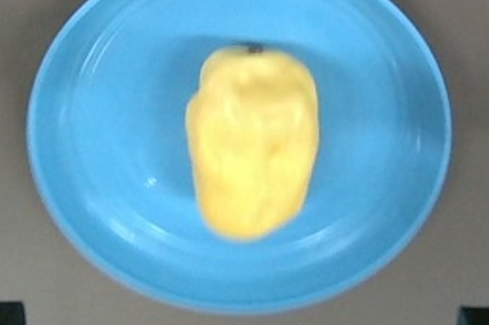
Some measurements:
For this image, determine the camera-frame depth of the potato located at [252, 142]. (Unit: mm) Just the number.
305
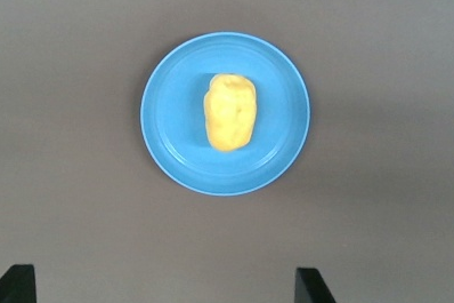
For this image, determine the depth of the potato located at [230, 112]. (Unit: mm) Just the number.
481
